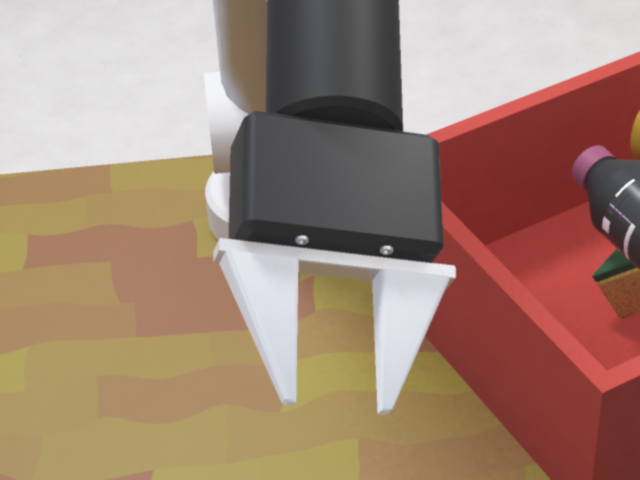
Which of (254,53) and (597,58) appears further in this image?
(597,58)

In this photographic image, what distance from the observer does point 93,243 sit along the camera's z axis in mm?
1216

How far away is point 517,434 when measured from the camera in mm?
1048

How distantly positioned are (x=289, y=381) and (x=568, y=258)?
0.622 m

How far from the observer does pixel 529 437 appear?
1033 mm

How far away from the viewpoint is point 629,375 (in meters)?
0.930

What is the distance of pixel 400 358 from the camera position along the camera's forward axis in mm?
605

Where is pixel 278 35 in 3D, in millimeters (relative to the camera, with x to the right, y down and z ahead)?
(-17, -84, 649)

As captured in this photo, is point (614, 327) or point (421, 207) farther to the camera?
point (614, 327)

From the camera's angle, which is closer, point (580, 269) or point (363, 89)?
point (363, 89)

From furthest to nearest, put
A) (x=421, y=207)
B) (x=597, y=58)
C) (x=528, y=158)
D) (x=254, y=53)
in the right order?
(x=597, y=58)
(x=528, y=158)
(x=254, y=53)
(x=421, y=207)

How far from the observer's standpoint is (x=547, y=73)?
8.007 ft

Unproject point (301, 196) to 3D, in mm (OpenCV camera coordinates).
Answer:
(-7, -17, 611)

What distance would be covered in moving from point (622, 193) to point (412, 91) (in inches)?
55.26

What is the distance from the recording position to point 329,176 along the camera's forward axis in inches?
24.33

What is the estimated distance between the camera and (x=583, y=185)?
3.539 ft

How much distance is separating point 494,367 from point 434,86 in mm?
1422

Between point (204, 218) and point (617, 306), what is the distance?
1.084 feet

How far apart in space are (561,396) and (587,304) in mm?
184

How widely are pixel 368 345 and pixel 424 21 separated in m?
1.503

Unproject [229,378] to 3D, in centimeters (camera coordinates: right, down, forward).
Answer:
(-6.3, 9.7, 110.5)

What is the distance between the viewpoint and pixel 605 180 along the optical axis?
3.423 feet

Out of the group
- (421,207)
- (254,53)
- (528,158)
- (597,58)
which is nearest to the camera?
(421,207)
